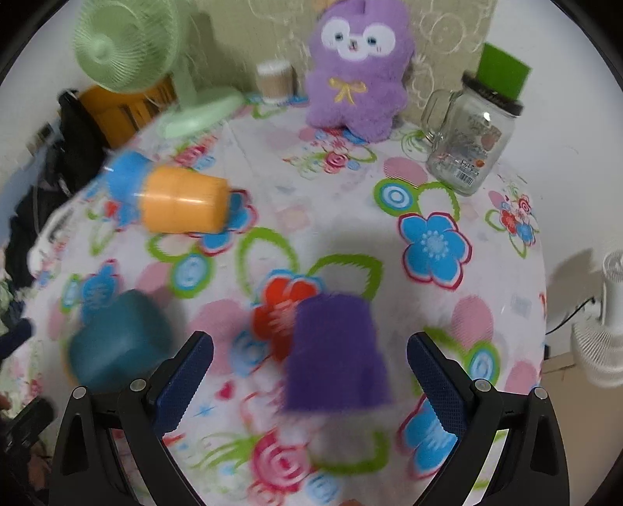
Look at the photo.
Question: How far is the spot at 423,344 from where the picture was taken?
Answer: 0.098 meters

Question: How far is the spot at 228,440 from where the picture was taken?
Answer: 0.142 meters

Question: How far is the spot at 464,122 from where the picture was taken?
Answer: 0.174 meters

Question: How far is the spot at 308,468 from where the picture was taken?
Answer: 0.133 meters

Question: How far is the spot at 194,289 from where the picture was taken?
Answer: 0.197 meters

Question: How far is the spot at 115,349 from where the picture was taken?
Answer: 0.125 meters

